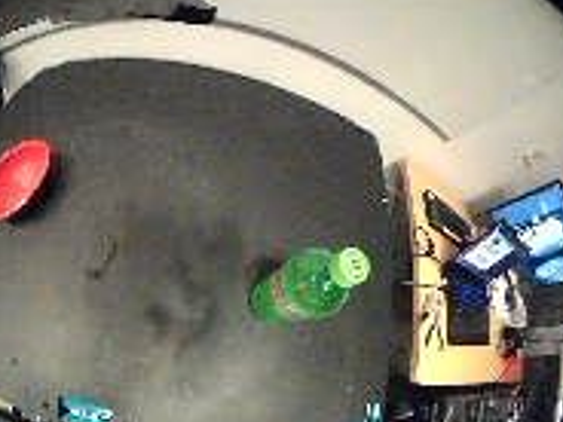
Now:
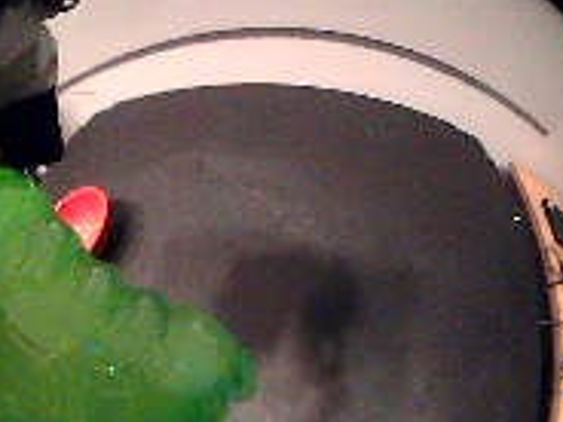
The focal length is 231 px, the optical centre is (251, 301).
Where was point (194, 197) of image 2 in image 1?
[118, 156]
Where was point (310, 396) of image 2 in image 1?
[194, 304]
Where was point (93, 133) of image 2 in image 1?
[36, 90]
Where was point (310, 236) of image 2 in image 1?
[204, 194]
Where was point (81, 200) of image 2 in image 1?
[27, 151]
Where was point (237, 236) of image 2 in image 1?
[148, 189]
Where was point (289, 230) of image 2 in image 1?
[188, 188]
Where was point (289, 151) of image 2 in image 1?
[201, 126]
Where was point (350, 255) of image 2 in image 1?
[232, 209]
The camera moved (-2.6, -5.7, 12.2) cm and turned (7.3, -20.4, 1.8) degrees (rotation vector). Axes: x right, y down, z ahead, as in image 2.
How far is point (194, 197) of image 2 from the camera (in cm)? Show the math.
In image 1: (118, 156)
Lens distortion: too large to triangulate
Estimated depth ≈ 36.1 cm
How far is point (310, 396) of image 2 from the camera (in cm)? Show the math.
In image 1: (194, 304)
Lens distortion: too large to triangulate
Estimated depth ≈ 25.4 cm
